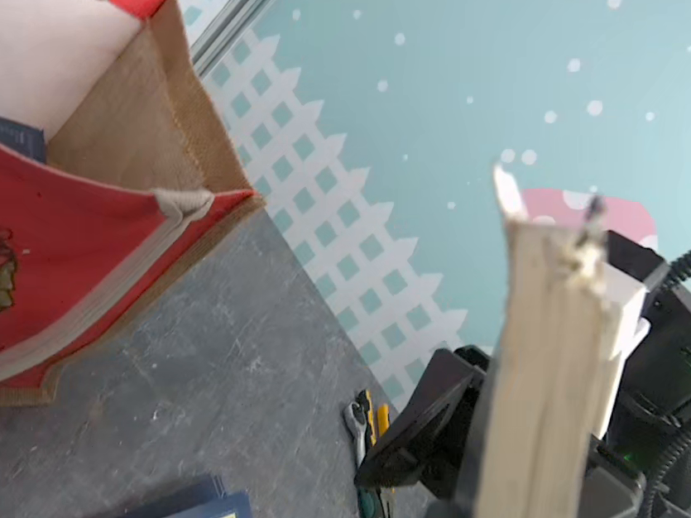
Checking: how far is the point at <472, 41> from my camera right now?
727 mm
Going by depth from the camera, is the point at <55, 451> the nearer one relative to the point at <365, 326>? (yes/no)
yes
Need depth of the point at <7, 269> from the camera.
262 mm
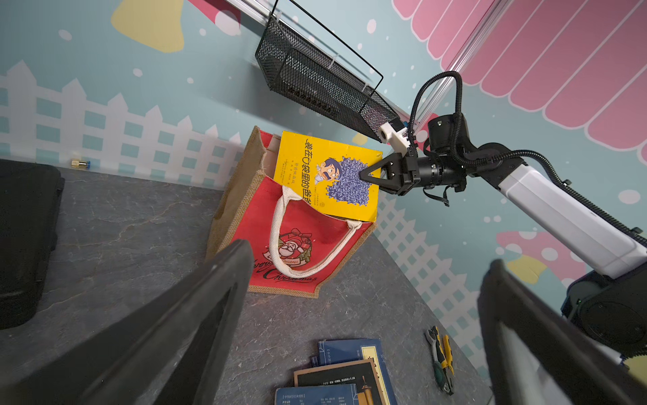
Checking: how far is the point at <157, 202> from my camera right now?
497 mm
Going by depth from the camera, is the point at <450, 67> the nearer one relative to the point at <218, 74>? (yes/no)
no
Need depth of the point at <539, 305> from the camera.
66 mm
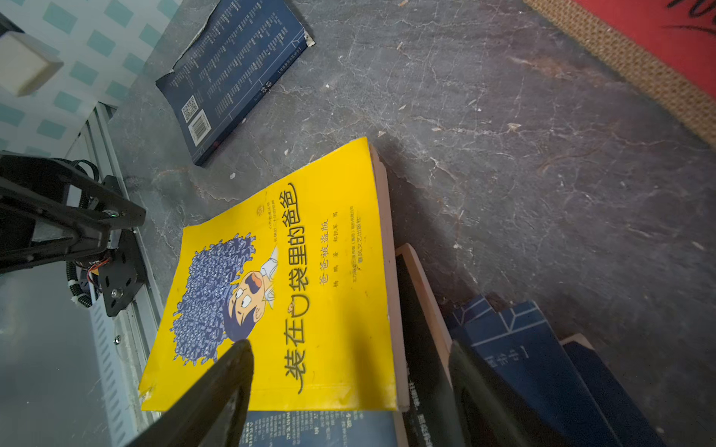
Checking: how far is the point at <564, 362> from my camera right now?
110 mm
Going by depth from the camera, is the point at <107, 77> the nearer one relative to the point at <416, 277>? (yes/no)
no
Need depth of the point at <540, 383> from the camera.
111 mm
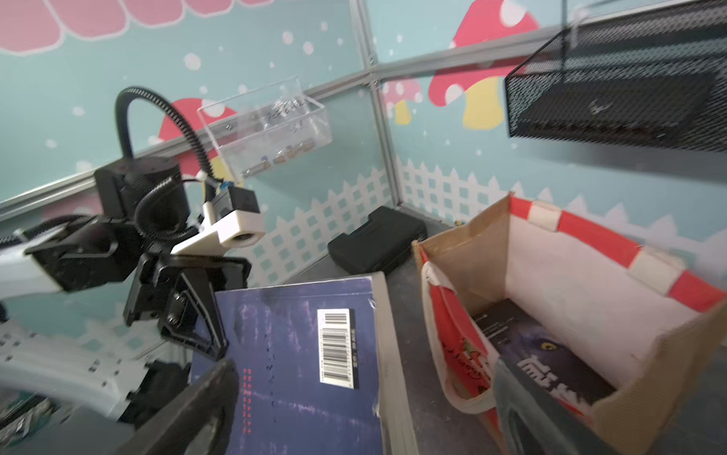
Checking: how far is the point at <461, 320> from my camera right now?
303 mm
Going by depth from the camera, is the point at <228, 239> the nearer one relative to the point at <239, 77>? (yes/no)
yes
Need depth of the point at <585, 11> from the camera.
386 mm
